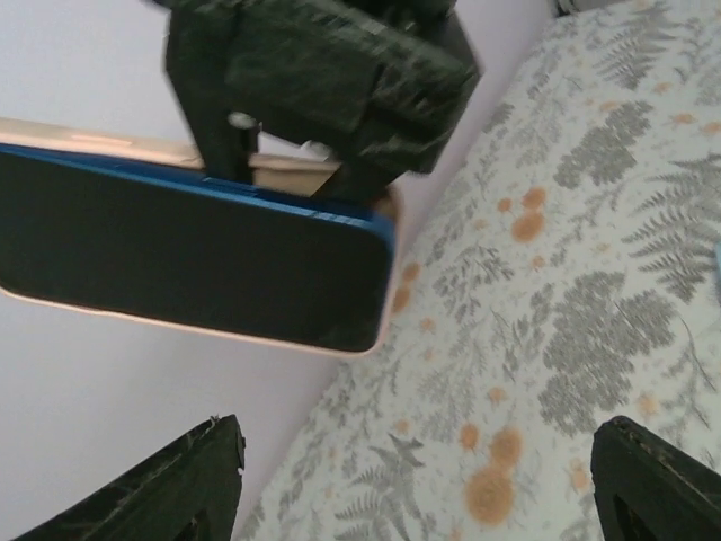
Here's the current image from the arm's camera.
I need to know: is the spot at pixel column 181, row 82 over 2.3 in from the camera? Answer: Yes.
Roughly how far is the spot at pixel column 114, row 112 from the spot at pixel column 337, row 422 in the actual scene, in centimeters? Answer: Somewhere around 37.9 cm.
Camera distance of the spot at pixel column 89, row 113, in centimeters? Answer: Estimated at 42.8 cm.
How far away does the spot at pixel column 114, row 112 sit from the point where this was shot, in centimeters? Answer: Estimated at 43.7 cm.
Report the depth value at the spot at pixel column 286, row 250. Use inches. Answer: Roughly 6.2 in.
